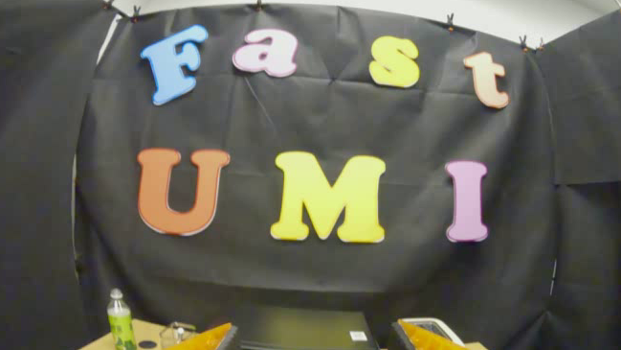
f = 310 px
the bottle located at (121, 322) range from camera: 55.1 cm.
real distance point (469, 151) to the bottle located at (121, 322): 119.0 cm.
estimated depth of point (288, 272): 85.9 cm.
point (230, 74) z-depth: 104.1 cm.
